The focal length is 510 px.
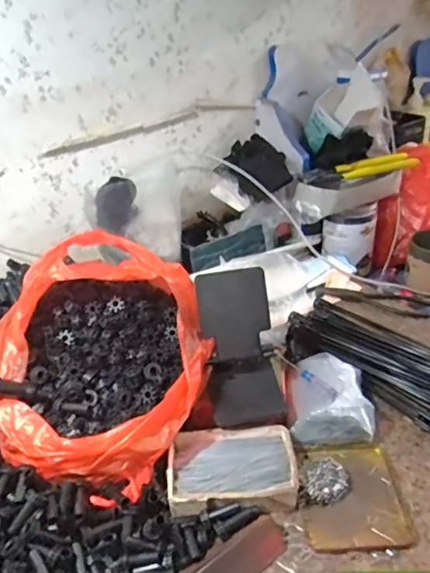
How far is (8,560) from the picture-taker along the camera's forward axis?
1.392ft

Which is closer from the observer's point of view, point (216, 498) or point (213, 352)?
point (216, 498)

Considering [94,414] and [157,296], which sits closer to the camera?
[94,414]

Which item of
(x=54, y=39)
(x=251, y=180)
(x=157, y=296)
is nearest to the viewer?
(x=157, y=296)

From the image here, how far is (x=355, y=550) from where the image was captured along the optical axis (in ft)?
1.505

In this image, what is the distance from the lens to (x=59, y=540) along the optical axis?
0.463 meters

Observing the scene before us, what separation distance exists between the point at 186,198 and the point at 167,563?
62.5cm

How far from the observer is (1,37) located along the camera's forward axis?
2.201 ft

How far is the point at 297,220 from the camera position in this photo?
0.877 meters

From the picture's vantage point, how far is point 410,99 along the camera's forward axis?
1.139 m

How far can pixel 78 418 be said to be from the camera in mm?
530

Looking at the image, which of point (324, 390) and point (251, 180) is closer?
point (324, 390)

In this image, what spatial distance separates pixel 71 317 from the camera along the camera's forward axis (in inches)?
23.54

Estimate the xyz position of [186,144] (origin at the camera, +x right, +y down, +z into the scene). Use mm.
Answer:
(-47, -242, 890)

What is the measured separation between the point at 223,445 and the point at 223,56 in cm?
62.1

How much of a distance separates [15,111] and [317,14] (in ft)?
1.764

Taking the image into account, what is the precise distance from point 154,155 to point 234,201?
15.6 centimetres

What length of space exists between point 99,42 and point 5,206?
268mm

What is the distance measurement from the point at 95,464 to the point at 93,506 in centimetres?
4.1

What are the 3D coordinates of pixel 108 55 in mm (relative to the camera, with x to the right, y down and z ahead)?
(-151, -327, 752)

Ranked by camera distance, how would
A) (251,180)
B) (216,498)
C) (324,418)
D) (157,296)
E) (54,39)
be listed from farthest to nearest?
(251,180) → (54,39) → (157,296) → (324,418) → (216,498)

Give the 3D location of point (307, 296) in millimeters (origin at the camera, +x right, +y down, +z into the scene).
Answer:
(147, 17, 803)

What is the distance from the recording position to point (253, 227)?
2.851 feet
